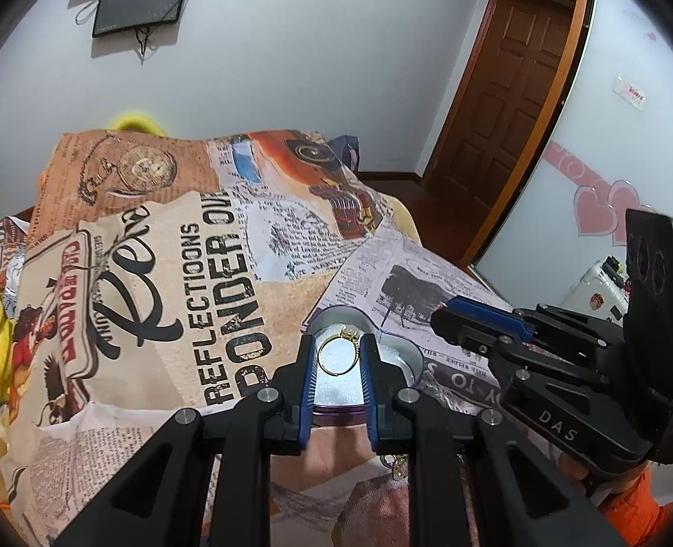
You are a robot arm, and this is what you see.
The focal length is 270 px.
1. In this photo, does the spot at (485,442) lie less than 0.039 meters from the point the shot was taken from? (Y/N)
N
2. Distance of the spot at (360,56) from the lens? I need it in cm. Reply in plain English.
The z-distance from the camera to the spot at (360,56) is 117.3 centimeters.
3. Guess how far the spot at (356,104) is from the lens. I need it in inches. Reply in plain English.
Seen from the camera, the spot at (356,104) lies at a depth of 56.0 inches.
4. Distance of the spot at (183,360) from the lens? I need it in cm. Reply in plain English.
In this image, the depth of the spot at (183,360) is roughly 19.5 centimeters.
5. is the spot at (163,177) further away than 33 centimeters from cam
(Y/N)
Y
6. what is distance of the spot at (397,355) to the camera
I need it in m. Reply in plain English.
The range from the camera to the spot at (397,355) is 0.219 meters.
